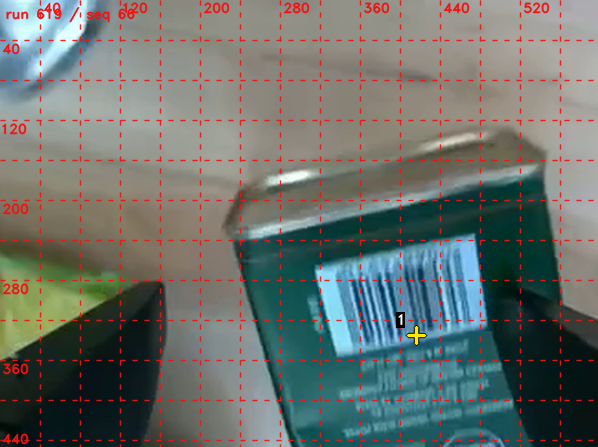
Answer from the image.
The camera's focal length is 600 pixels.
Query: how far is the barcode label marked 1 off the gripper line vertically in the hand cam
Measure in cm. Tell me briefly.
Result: 0.7 cm down.
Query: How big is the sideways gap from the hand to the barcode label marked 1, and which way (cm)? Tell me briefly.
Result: Looks like 1.6 cm right.
